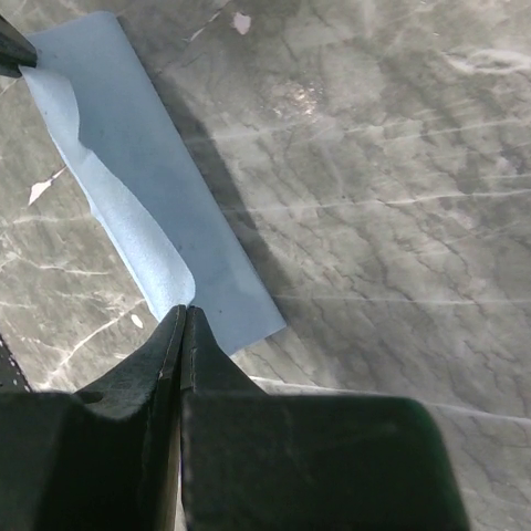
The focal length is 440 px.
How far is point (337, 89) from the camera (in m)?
0.136
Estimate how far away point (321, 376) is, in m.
0.174
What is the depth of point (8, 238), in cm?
26.2
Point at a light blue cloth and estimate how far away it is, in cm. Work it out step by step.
Pixel: (116, 137)
Opposite edges: (56, 28), (235, 351)
Apparent size = sqrt((235 - 56)^2 + (351 - 28)^2) = 369 px
True size ≈ 14.1 cm
Depth = focal length * true size / apparent size = 440 * 14.1 / 369 = 16.8 cm
